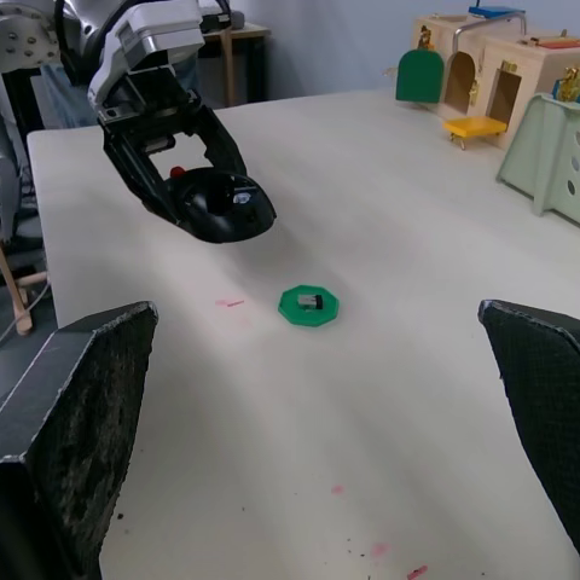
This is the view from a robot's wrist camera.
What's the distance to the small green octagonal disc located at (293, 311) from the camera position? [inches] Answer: 14.4 inches.
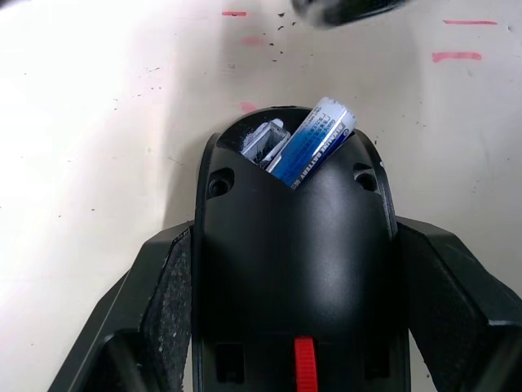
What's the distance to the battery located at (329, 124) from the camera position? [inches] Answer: 3.7 inches.
